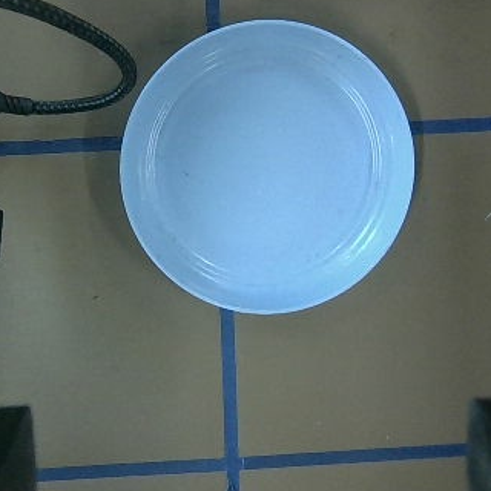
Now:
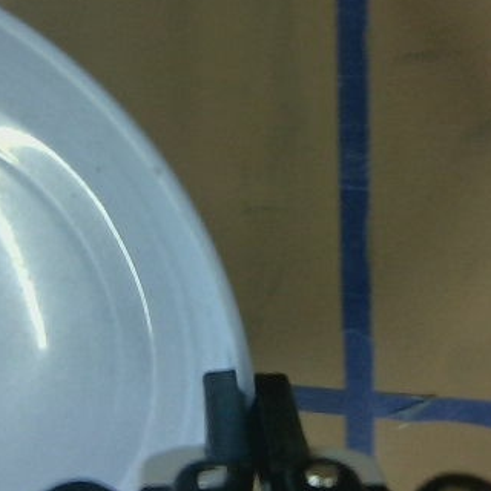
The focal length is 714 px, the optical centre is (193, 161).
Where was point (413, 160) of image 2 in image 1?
[241, 9]
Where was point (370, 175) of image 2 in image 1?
[222, 18]
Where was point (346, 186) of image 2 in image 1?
[211, 23]
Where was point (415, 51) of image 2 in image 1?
out of view
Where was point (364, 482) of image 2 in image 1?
on the gripper
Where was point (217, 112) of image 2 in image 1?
out of view
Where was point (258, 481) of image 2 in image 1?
on the gripper
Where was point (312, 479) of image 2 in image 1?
on the gripper
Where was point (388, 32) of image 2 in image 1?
out of view
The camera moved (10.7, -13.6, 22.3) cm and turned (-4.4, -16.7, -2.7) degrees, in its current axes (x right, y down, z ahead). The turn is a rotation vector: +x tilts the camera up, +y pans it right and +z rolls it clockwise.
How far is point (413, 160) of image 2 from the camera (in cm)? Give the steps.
Match in image 1: (241, 9)
Lens distortion: small
Without the rotation = (241, 9) rotated by (4.4, 16.7, 2.7) degrees = (473, -54)
Shift in y = -54 - 160 = -214 px
Pixels from centre = -54 - 161 = -215 px
Depth = (focal length · move down - pixels from centre · move ahead) / shift = (714 · (-13.6) - (-215) · 22.3) / (-214) = (-9710.4 - (-4794.5)) / (-214) = -4915.9 / (-214) = 23.0 cm
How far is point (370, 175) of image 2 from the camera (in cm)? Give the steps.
Match in image 1: (222, 18)
Lens distortion: small
Without the rotation = (222, 18) rotated by (4.4, 16.7, 2.7) degrees = (451, -44)
Shift in y = -44 - 175 = -219 px
Pixels from centre = -44 - 161 = -205 px
Depth = (focal length · move down - pixels from centre · move ahead) / shift = (714 · (-13.6) - (-205) · 22.3) / (-219) = (-9710.4 - (-4571.5)) / (-219) = -5138.9 / (-219) = 23.5 cm
